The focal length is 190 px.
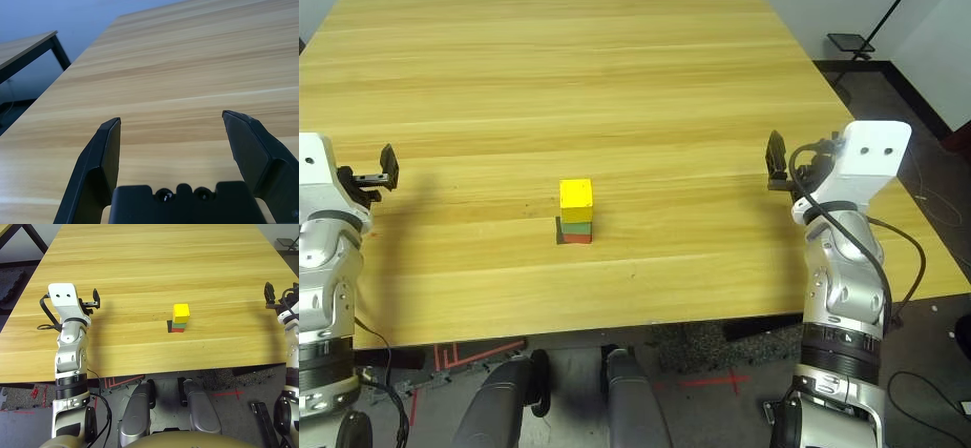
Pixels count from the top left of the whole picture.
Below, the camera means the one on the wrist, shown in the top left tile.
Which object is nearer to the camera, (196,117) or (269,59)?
(196,117)

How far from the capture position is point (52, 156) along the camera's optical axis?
222 mm

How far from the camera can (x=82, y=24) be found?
46.11 inches

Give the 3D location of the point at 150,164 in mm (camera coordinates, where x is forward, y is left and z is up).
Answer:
(180, 0, -50)

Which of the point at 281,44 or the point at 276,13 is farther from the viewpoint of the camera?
the point at 276,13

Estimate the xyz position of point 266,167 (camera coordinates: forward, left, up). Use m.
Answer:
(0.075, -0.047, -0.022)

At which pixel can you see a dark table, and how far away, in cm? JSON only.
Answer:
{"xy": [27, 51], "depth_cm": 76.4}

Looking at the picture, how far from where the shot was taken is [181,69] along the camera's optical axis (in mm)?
309

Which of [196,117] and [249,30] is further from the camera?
[249,30]

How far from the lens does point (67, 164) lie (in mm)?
205

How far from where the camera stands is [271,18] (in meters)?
0.38

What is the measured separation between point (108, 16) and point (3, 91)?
1.41 metres

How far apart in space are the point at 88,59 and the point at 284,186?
466 millimetres

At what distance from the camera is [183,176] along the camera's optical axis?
162 millimetres

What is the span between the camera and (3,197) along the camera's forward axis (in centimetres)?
19.1

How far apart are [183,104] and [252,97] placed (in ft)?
0.27

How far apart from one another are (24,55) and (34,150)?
693mm

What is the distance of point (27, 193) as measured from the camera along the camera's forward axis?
188mm
